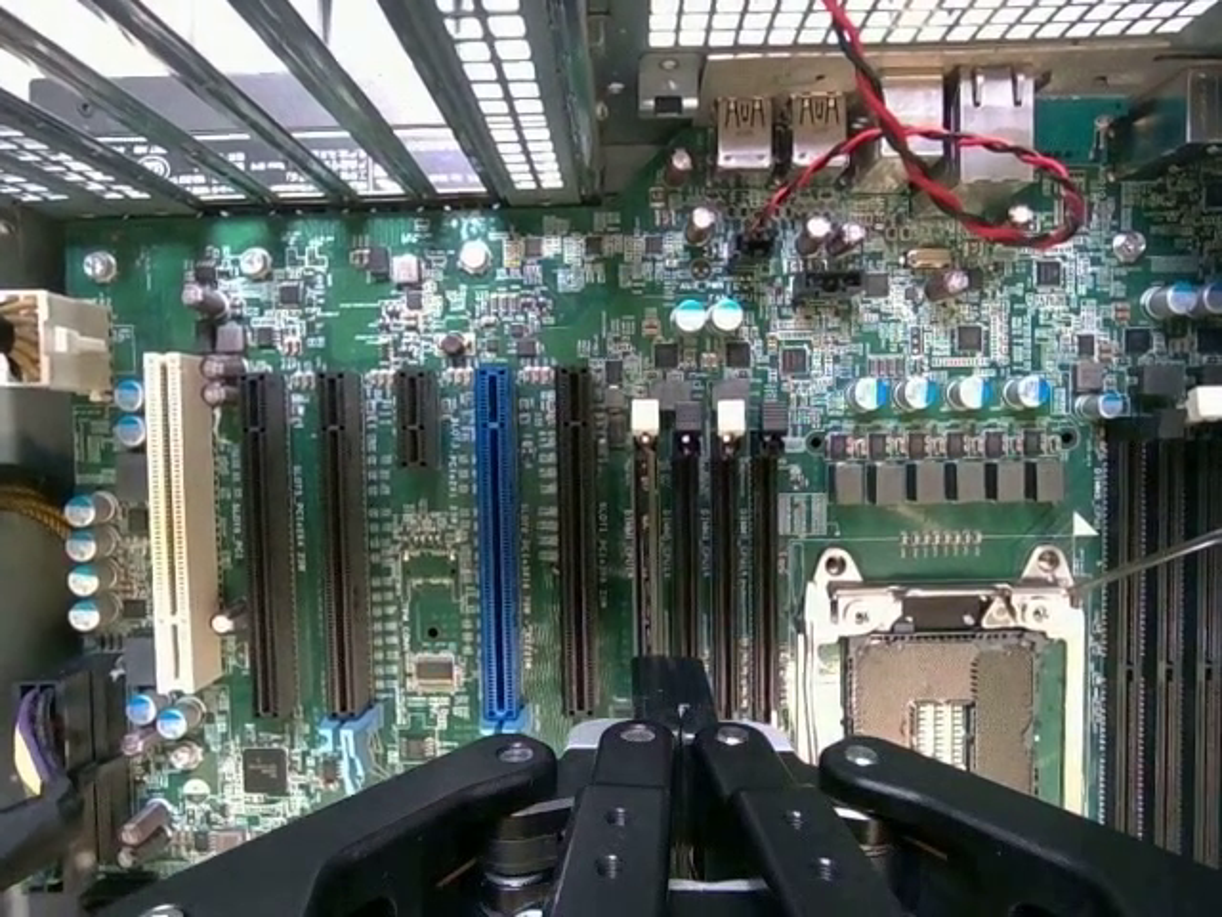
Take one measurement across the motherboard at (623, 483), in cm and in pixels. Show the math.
Actual span ≈ 26.7 cm
Endpoints: (82, 513), (1102, 457)
Span in pixels = √((1102 - 82)² + (513 - 457)²) = 1022 px
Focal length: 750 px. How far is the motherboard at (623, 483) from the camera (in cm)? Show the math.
Depth = focal length · actual span / span in pixels = 750 · 26.7 / 1022 = 19.6 cm
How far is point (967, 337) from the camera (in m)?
0.195
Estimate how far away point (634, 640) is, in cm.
19.9
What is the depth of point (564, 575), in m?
0.194
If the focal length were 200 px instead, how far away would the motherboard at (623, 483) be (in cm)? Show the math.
Depth = focal length · actual span / span in pixels = 200 · 26.7 / 1022 = 5.2 cm
